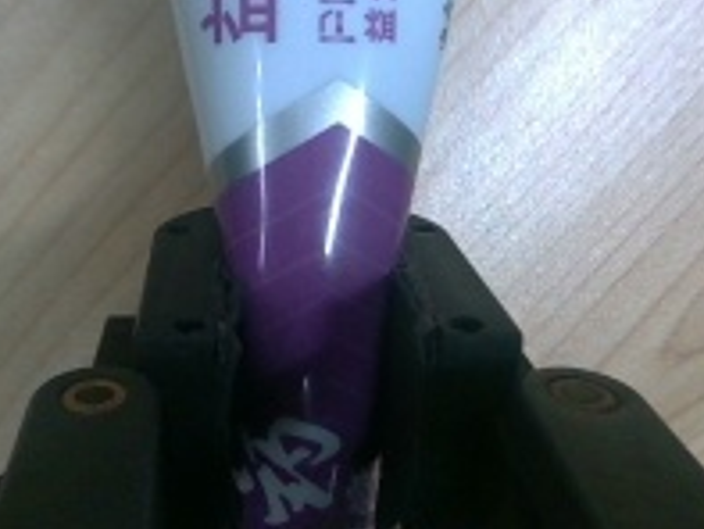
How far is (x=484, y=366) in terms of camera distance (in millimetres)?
78

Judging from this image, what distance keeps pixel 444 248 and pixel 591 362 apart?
49mm

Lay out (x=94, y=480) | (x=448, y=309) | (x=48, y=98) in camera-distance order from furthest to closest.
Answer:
(x=48, y=98)
(x=448, y=309)
(x=94, y=480)

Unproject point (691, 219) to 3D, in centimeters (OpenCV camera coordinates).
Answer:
(5.1, -0.7, 12.7)

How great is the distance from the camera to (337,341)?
3.31 inches

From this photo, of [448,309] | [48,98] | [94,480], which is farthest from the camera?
[48,98]

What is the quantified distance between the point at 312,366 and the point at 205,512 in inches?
0.75

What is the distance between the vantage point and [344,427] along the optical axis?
0.086 meters

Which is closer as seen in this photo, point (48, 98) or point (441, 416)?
point (441, 416)

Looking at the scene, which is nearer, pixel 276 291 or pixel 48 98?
pixel 276 291

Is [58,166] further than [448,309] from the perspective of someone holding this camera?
Yes

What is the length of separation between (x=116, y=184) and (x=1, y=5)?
0.030 metres

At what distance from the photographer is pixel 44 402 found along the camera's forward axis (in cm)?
6.8

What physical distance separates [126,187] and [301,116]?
1.74 inches

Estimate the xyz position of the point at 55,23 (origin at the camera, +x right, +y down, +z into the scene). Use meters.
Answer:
(-0.042, -0.034, 0.104)

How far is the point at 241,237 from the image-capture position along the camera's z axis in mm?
82

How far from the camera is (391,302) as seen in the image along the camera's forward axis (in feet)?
0.286

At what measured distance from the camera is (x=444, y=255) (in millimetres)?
92

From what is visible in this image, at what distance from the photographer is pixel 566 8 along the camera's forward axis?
116 mm

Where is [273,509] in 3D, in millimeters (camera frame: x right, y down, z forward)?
(-9, 27, 86)

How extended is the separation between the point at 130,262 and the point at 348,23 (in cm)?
5.6

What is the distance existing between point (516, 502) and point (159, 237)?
60 millimetres

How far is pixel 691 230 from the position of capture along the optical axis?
12.8 cm
